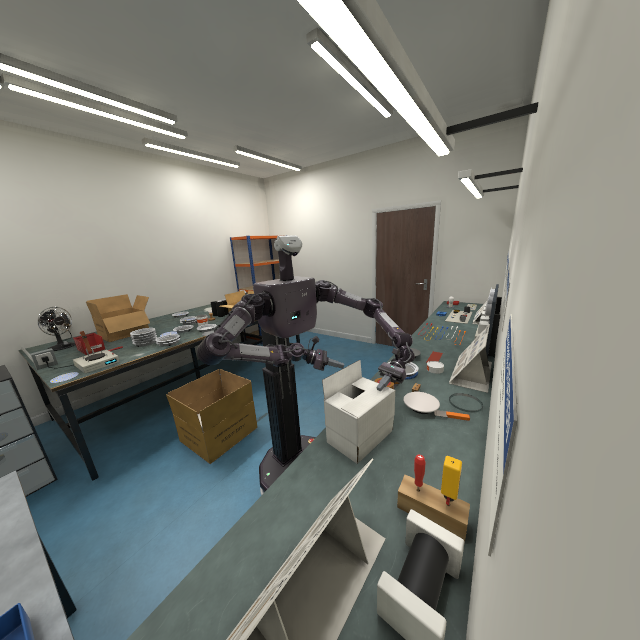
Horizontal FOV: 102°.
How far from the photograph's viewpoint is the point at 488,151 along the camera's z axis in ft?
9.092

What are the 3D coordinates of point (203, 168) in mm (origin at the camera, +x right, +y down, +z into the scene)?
(-1686, -2192, 3702)

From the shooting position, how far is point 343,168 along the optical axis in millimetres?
3729

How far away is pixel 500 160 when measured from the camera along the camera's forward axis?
273.5 cm

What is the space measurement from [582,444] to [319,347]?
4.098 m

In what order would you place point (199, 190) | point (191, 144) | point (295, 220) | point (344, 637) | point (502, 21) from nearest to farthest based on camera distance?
point (344, 637), point (502, 21), point (191, 144), point (199, 190), point (295, 220)

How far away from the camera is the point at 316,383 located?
3.104 meters

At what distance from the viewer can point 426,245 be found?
3.371 meters

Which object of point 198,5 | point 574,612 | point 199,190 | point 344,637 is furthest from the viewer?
point 199,190

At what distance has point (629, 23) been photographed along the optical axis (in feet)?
0.369

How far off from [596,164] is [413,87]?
767 mm

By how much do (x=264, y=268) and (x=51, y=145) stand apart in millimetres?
2941

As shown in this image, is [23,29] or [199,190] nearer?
[23,29]

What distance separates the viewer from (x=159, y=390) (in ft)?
10.329

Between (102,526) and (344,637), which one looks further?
(102,526)

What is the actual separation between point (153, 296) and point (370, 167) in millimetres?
3394

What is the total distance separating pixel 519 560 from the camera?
170 millimetres

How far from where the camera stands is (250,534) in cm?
76.7

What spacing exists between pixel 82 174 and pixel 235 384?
273.0cm

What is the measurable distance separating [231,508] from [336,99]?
325.2cm

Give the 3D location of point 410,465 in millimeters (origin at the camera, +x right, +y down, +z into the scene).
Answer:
(343, 551, 969)

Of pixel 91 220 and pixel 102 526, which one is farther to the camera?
pixel 91 220

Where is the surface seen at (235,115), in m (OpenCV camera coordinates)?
(-0.783, -1.895, 2.371)
